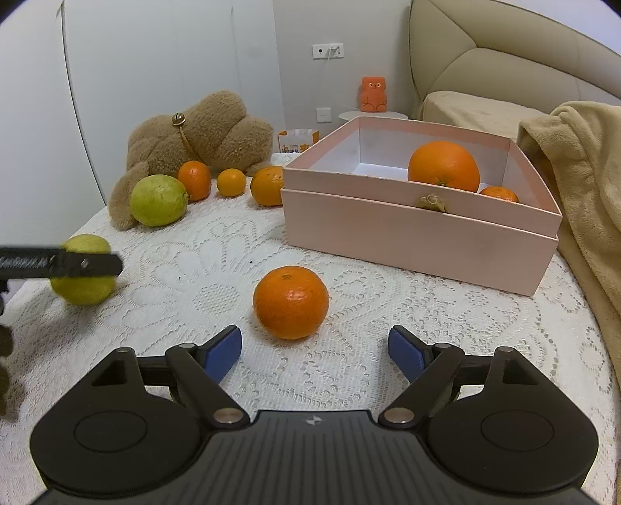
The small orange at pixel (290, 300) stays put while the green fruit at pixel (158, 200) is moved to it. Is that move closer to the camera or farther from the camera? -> closer
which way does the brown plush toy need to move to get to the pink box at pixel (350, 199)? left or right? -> right
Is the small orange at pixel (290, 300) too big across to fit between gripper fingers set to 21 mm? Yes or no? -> yes
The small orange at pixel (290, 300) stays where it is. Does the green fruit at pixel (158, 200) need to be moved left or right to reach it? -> right
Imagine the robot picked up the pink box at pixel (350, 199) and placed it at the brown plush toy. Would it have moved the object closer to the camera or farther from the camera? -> farther
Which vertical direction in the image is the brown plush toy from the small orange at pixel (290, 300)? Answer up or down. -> up
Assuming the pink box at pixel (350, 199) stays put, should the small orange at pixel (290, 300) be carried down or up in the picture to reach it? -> up
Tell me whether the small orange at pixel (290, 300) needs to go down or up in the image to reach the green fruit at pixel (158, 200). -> up
